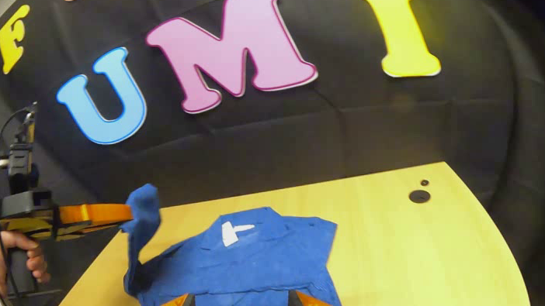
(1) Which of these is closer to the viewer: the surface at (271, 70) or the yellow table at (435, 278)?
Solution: The yellow table at (435, 278)
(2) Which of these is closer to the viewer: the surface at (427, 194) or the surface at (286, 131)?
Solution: The surface at (427, 194)
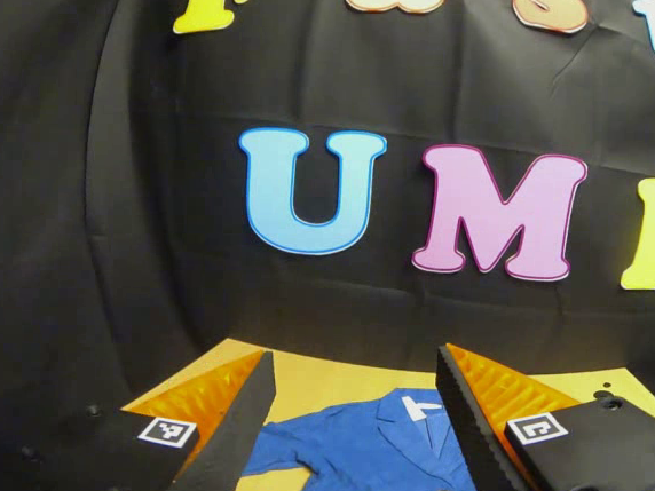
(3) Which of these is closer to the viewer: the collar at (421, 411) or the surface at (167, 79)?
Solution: The collar at (421, 411)
